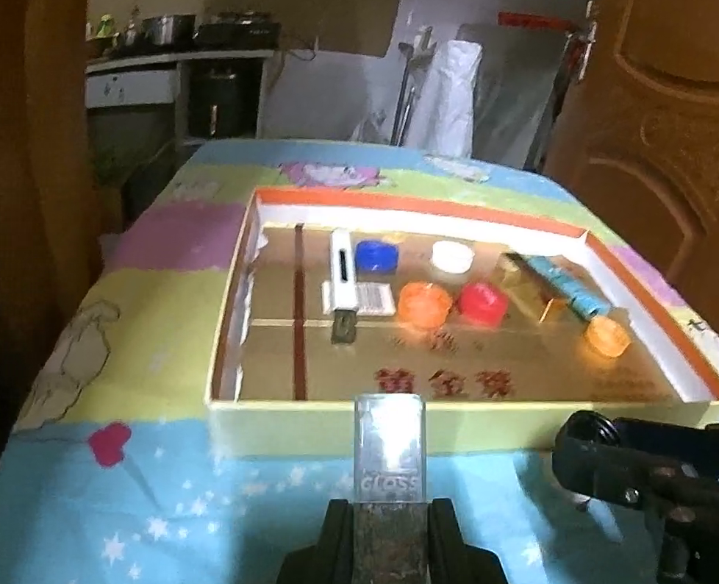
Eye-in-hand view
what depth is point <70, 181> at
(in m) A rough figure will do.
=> About 0.24 metres.
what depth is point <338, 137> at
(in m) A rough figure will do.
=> About 2.13 metres.
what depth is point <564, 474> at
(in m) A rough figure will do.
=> About 0.14 metres.
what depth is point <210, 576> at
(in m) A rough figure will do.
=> About 0.13 metres.
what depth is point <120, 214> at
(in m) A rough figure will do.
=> About 1.69 metres.
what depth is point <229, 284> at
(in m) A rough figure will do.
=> About 0.22 metres.
